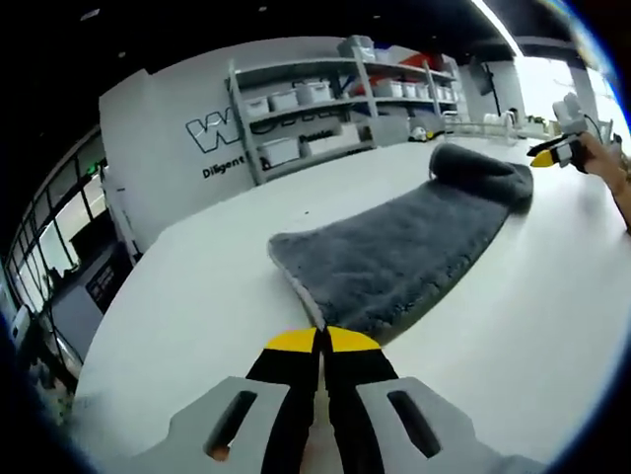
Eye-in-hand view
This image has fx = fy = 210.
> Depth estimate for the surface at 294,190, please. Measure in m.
0.61m
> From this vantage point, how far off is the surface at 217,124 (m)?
2.00m
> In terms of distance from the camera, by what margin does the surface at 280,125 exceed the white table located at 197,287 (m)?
2.10m
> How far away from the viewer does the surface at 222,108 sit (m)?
1.96m
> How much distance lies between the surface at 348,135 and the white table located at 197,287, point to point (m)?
2.51m
